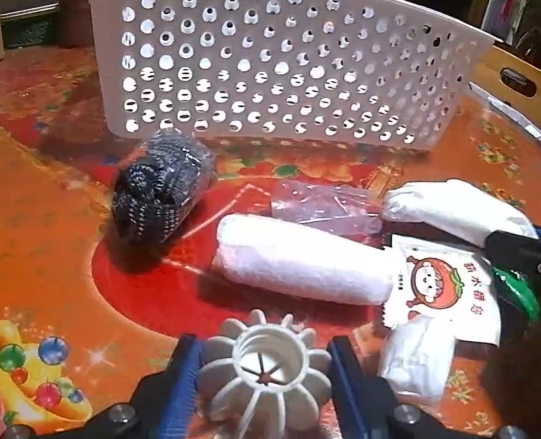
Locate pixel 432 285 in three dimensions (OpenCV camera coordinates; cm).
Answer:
(7.8, 3.0, 16.0)

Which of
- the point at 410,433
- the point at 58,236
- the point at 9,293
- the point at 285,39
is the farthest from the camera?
the point at 285,39

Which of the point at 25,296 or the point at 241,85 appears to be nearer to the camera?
the point at 25,296

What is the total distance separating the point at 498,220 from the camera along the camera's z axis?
0.169 metres

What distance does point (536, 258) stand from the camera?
0.137m

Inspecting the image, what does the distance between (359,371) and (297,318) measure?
6.0cm

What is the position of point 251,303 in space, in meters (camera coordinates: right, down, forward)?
(-0.008, 0.036, 0.152)

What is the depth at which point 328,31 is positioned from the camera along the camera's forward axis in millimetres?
191

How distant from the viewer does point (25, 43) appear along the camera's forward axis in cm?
46.6

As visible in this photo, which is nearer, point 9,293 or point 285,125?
point 9,293

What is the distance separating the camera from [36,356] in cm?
11.3

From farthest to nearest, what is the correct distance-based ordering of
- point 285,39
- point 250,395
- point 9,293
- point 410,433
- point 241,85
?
point 241,85 → point 285,39 → point 9,293 → point 250,395 → point 410,433

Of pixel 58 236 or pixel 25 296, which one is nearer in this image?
pixel 25 296

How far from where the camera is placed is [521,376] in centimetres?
13.7

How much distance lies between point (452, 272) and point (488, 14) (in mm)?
2362

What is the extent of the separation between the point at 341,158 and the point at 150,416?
0.227m

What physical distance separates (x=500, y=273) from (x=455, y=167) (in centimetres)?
15.4

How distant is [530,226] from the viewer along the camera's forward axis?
164 mm

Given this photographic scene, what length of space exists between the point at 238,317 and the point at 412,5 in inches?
7.98

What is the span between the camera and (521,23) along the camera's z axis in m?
1.644

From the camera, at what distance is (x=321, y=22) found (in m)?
0.186

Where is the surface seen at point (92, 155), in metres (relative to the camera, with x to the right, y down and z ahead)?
(-0.119, -0.045, 0.222)
